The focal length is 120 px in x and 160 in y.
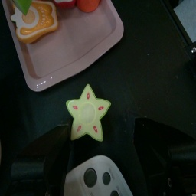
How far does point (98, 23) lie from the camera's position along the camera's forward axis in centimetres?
19.1

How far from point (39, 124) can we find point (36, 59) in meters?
0.074

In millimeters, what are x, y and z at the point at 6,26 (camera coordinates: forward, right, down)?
(193, -149, -88)

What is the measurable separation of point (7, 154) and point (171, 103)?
226mm

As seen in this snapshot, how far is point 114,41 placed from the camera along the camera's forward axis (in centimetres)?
17.8

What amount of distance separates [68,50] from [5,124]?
11.8 centimetres

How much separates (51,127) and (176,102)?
0.175 meters

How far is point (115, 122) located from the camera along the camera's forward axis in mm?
162

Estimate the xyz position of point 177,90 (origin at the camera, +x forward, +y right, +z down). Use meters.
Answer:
(0.170, 0.113, -0.008)

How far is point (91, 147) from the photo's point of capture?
0.513 feet

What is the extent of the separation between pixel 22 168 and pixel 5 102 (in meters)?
0.136

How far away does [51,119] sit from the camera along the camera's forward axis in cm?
16.3

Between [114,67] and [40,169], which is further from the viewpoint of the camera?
[114,67]

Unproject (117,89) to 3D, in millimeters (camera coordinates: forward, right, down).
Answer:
(171, 27, -10)

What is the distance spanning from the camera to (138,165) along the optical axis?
0.152 m

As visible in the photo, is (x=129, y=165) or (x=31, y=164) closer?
(x=31, y=164)

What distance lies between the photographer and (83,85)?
0.172m

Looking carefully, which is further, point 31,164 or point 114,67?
point 114,67

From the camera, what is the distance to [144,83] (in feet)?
0.565

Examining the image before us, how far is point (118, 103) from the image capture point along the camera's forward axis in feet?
0.548

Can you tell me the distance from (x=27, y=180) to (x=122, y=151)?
0.114m
